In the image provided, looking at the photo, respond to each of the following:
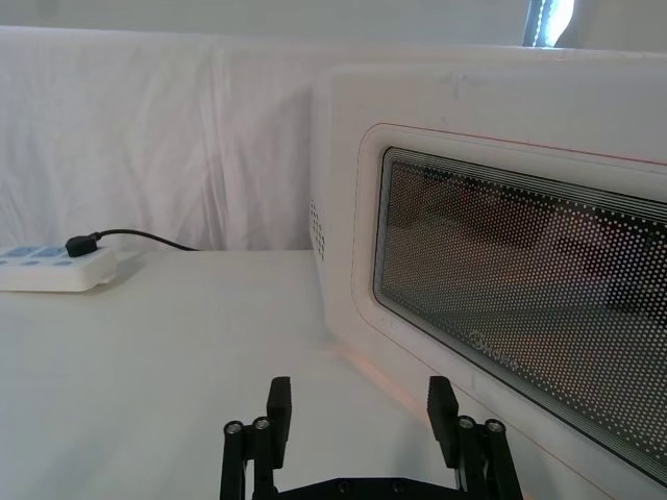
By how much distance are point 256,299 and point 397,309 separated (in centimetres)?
21.8

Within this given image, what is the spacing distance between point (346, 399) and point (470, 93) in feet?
0.788

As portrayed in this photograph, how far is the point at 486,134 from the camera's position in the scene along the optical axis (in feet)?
0.732

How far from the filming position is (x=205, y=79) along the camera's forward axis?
593mm

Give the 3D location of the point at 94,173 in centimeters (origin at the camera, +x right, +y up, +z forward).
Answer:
(-36.8, 11.6, 62.2)

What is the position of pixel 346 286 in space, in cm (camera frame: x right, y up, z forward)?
(0.8, -3.2, 36.0)

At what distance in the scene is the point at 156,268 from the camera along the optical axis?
0.548 metres

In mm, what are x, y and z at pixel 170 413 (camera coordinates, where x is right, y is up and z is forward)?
(-126, -124, 311)

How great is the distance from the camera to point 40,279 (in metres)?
0.466

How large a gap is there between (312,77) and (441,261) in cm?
44.0

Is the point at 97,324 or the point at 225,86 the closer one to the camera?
the point at 97,324

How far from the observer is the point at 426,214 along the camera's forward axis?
27.4 cm

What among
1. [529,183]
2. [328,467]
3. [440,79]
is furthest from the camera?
[328,467]

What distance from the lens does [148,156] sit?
622 millimetres

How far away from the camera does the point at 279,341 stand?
1.322 ft

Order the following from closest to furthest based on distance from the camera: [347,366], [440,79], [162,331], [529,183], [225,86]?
[529,183], [440,79], [347,366], [162,331], [225,86]

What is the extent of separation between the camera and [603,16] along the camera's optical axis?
834 millimetres

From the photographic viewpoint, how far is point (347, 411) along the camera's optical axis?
12.48 inches

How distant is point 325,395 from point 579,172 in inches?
9.59

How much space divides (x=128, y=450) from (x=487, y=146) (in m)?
0.299

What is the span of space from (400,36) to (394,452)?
77.0cm

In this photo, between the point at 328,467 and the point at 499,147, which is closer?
the point at 499,147

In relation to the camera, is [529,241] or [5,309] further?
[5,309]
